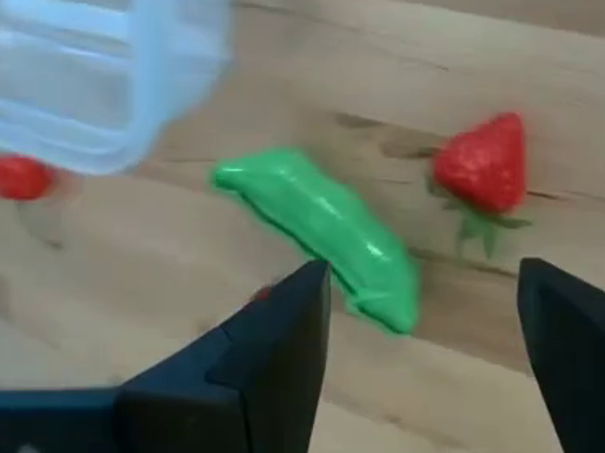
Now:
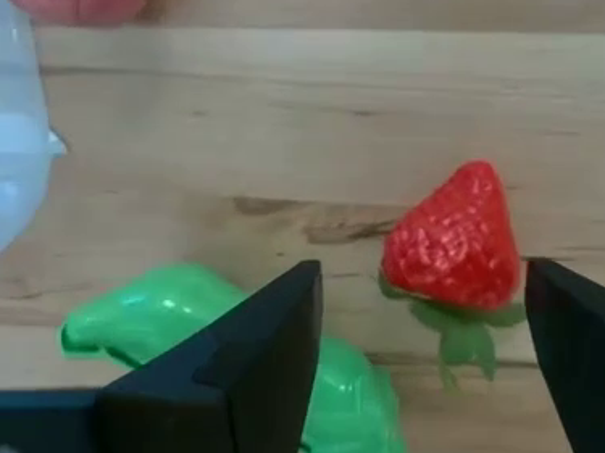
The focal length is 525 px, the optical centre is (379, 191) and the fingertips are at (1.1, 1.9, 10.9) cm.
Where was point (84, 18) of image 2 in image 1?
out of view
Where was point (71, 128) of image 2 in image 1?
[240, 44]
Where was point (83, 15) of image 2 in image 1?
out of view
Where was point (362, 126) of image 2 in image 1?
[439, 77]
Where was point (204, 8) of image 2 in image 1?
out of view
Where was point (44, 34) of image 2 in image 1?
out of view
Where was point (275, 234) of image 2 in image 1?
[359, 144]
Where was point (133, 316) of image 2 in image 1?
[258, 175]
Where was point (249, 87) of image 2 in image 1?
[367, 37]
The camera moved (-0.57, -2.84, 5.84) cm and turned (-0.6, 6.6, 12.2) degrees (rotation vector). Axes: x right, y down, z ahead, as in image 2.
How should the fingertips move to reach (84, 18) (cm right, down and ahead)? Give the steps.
In image 1: out of view, so can't triangulate
Depth ≈ 11.3 cm
Right of the camera = (x - centre x) × depth / focal length = (84 - 379) × 11.3 / 525 = -6.3 cm
Down from the camera = (y - centre y) × depth / focal length = (18 - 191) × 11.3 / 525 = -3.7 cm
Offset = (right, down, depth) - fingertips = (-6.3, -3.7, 11.3) - (1.1, 1.9, 10.9) = (-7.4, -5.6, 0.4) cm
Between the fingers? no
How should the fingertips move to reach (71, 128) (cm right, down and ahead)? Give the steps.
In image 1: (240, 44)
Lens distortion: small
Corrected for the turn = (240, 44) rotated by (0.6, -6.6, -12.2) degrees = (143, 73)
Disparity in x = 143 - 71 = 72 px
Pixels from centre = 143 - 379 = -236 px
Depth = (focal length × move right - pixels from centre × move ahead) / disparity = (525 × (-0.57) - (-236) × 5.84) / 72 = (-299.25 - (-1378.24)) / 72 = 1078.99 / 72 = 15.0 cm
Right of the camera = (x - centre x) × depth / focal length = (71 - 379) × 15.0 / 525 = -8.8 cm
Down from the camera = (y - centre y) × depth / focal length = (128 - 191) × 15.0 / 525 = -1.8 cm
Offset = (right, down, depth) - fingertips = (-8.8, -1.8, 15.0) - (1.1, 1.9, 10.9) = (-9.9, -3.7, 4.1) cm
Between the fingers? no
